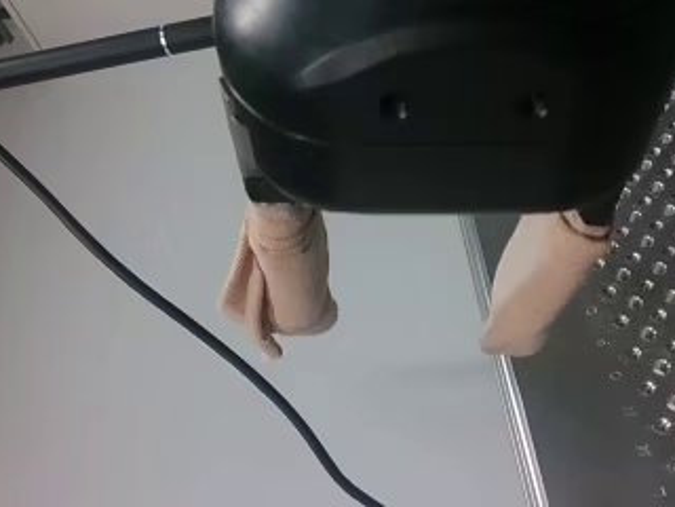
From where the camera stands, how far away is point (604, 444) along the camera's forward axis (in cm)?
29.9

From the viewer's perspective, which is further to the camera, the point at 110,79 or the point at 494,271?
the point at 110,79

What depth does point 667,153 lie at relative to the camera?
1.328 ft

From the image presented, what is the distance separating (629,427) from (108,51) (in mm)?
612

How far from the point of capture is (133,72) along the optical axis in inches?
64.35

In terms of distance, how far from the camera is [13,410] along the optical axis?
1.054m

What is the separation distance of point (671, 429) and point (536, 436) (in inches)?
2.49

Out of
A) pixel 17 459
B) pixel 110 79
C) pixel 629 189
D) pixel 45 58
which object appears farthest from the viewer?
pixel 110 79

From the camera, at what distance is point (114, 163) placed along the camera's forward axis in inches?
56.47

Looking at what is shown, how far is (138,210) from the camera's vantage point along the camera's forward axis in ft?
4.354

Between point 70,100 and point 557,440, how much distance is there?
1.586m

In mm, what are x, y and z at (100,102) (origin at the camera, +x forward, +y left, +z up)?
(1588, 564, 359)

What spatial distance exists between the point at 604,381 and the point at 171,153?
122.6 cm

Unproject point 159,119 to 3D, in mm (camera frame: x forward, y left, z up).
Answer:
(1491, 401, 302)

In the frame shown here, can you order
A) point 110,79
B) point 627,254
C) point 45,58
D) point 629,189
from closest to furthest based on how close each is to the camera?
point 627,254
point 629,189
point 45,58
point 110,79

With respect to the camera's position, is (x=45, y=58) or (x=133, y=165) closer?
(x=45, y=58)

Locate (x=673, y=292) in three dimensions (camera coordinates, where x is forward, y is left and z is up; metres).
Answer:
(0.342, -0.185, -0.021)

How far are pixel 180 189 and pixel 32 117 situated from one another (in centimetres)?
53.8

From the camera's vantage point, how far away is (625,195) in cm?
39.0

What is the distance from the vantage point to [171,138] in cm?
144.0

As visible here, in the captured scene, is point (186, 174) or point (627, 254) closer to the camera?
point (627, 254)

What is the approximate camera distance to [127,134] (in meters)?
1.484

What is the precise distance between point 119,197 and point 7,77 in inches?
26.60
